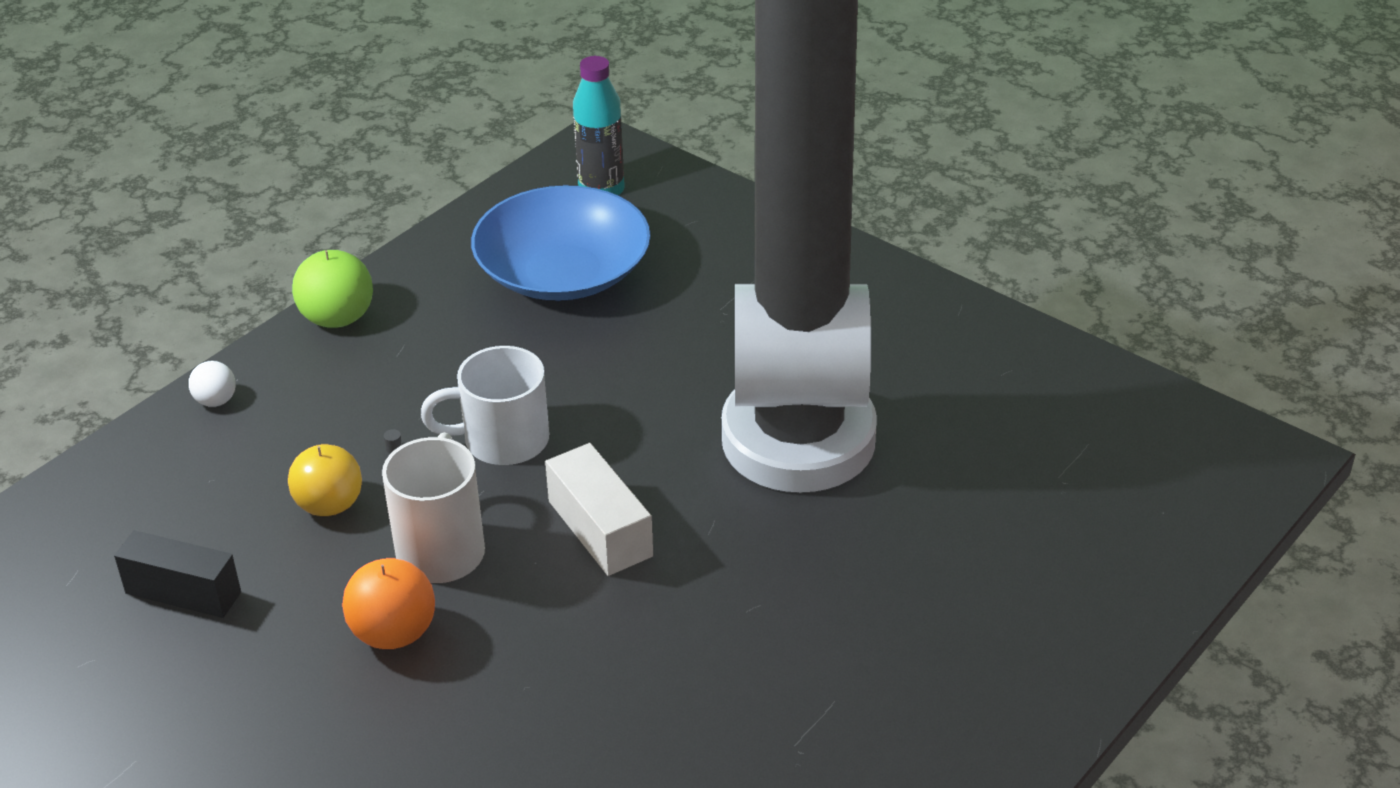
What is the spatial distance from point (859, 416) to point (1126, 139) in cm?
179.3

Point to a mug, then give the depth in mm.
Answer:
(498, 420), 1769 mm

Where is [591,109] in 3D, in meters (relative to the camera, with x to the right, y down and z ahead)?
(-0.112, -0.295, 2.044)

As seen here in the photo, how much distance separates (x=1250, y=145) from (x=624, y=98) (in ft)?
3.604

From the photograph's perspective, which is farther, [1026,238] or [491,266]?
[1026,238]

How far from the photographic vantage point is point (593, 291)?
194.6cm

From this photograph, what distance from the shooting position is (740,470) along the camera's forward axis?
5.850ft

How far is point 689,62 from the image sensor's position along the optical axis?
363.4 centimetres

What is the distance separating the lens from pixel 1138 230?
322.3 cm

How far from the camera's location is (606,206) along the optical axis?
6.741 feet

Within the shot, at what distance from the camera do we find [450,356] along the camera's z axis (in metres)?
1.922

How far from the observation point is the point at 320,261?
1923 mm

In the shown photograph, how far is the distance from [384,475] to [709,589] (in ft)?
0.955

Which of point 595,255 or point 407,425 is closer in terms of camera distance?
point 407,425

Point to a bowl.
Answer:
(560, 241)

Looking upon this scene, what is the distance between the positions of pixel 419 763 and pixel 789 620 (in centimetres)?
32.9

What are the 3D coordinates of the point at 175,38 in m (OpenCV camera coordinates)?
(-0.990, -0.671, 3.725)

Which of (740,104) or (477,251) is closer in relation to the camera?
(477,251)

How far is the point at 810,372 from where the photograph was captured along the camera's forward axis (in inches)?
66.89
